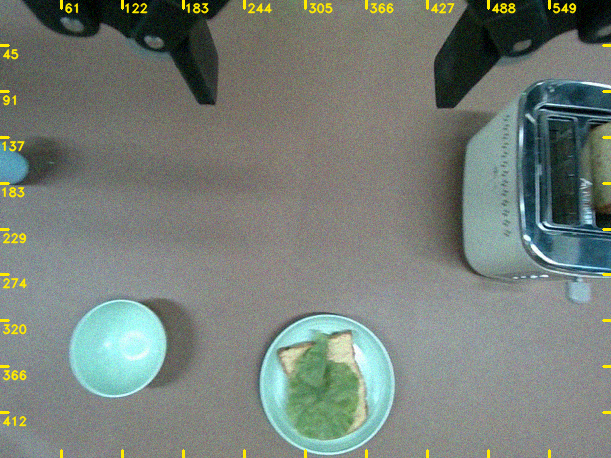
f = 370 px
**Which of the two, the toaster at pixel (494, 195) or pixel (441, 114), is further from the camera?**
Pixel (441, 114).

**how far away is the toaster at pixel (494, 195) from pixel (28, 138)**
About 76.0 centimeters.

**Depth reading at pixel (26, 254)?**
About 60.2 centimeters.

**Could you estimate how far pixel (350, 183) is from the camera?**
About 62.9 centimeters.

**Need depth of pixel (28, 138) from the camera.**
About 63.8 centimeters.

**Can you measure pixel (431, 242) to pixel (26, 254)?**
About 66.7 centimeters.

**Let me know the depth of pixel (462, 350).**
About 58.2 centimeters.

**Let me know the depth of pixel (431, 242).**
About 61.2 centimeters.

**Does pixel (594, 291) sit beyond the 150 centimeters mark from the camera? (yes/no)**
No.

